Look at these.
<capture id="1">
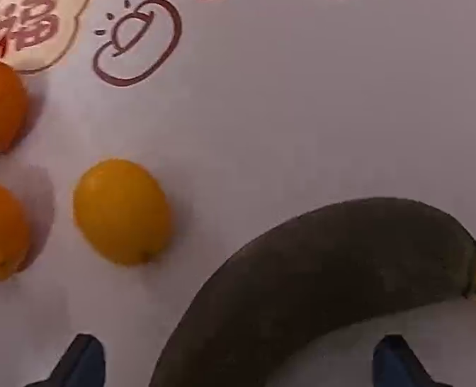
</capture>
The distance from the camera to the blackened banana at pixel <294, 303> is 111 mm.
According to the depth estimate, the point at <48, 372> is 147 mm from the camera.
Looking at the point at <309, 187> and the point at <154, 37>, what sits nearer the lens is the point at <309, 187>.
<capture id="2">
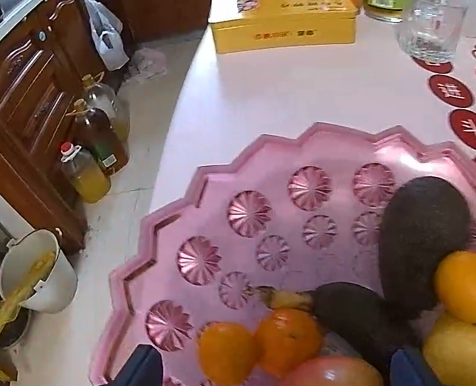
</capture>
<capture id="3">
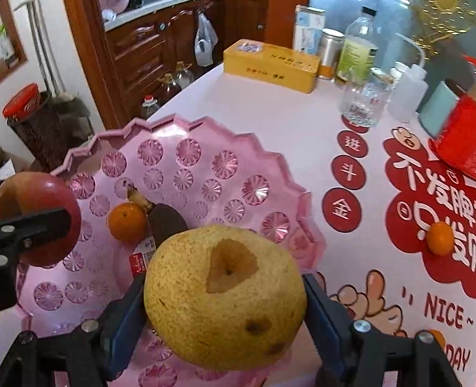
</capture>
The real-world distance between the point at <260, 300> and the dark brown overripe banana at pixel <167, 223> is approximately 155 mm.
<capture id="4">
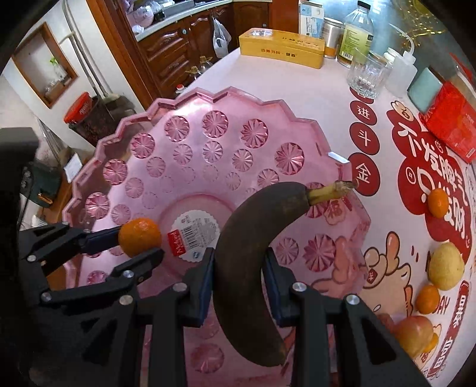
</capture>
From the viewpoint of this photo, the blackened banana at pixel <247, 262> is 99 mm away.
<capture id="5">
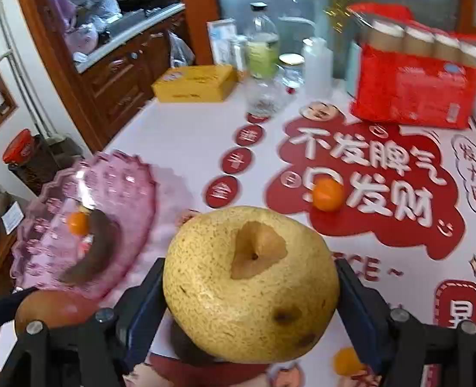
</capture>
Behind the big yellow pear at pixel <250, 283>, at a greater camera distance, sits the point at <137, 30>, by 1201 mm.
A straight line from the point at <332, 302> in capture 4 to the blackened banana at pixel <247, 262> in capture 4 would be 51 mm long.
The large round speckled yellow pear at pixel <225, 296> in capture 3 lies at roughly 78 mm from the camera.
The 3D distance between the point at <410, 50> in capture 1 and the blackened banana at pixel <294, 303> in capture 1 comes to 102 mm.
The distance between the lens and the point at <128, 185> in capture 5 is 386 mm.
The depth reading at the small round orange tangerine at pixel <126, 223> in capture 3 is 206 mm.
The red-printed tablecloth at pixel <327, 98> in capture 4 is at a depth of 237 mm.
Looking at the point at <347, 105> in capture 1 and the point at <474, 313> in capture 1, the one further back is the point at <347, 105> in capture 1.
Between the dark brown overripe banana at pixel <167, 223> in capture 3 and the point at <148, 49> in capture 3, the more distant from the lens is the point at <148, 49> in capture 3.
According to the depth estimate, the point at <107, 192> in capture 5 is 400 mm from the camera.
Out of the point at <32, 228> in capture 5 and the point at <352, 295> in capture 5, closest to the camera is the point at <352, 295> in capture 5.
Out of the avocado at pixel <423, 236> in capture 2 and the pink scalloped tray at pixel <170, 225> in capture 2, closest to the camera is the avocado.
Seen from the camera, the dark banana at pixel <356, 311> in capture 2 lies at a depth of 183 mm.
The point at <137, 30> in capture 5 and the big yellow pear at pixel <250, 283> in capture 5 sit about 1686 mm from each other.
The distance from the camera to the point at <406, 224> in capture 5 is 311 mm.
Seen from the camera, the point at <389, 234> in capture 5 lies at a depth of 307 mm.
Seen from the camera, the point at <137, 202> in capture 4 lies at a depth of 181 mm.
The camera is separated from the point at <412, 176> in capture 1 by 134 mm.
